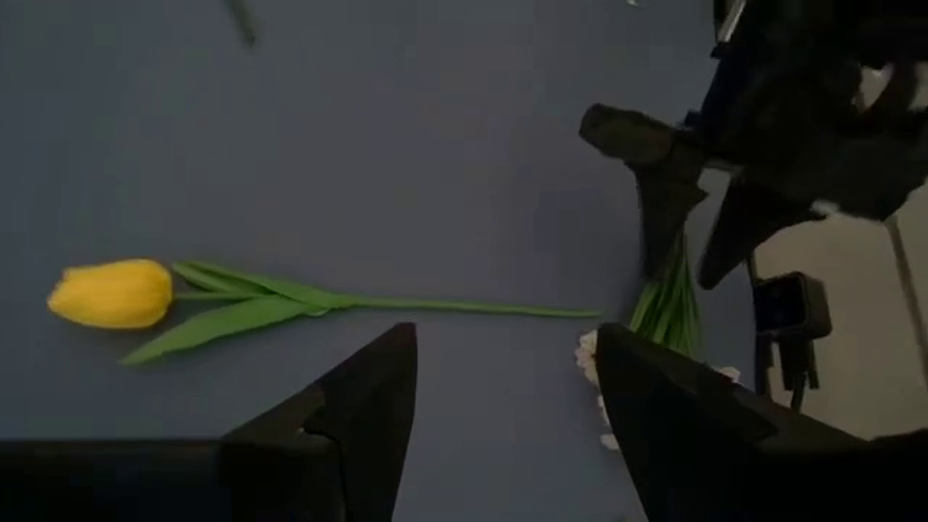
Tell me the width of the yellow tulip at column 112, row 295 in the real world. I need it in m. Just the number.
0.033
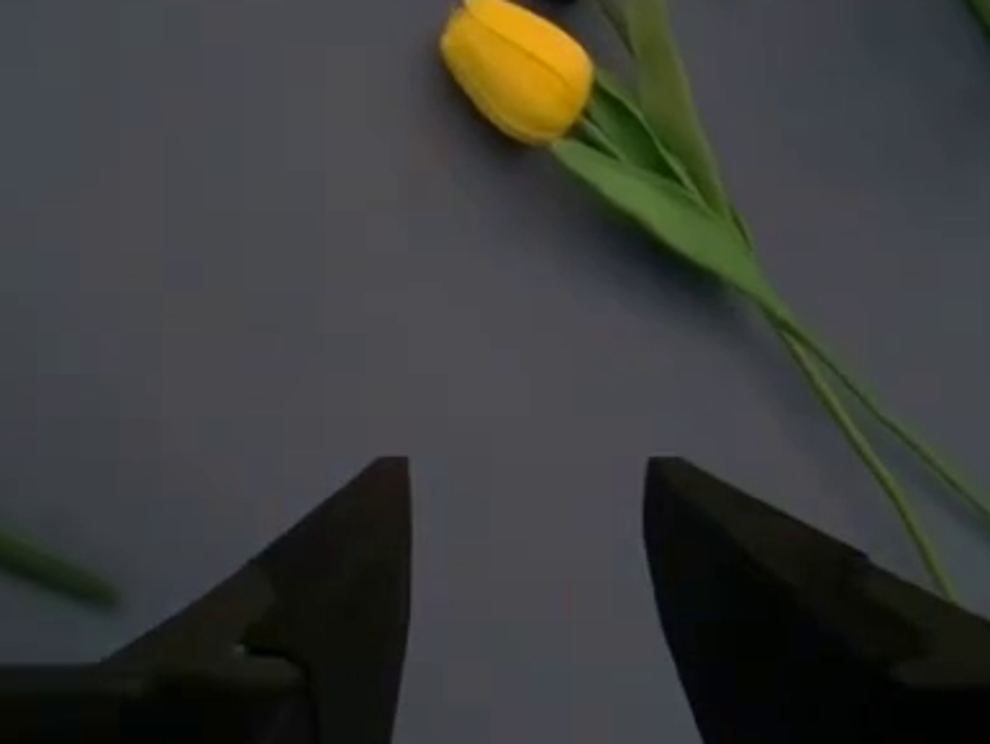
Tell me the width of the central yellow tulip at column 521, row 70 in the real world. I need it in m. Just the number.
0.047
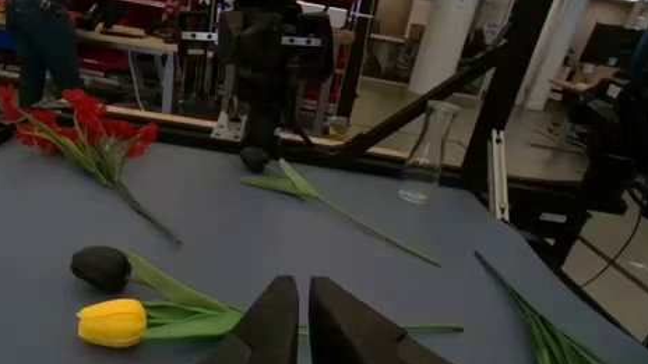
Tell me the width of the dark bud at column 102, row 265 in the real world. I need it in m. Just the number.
0.034
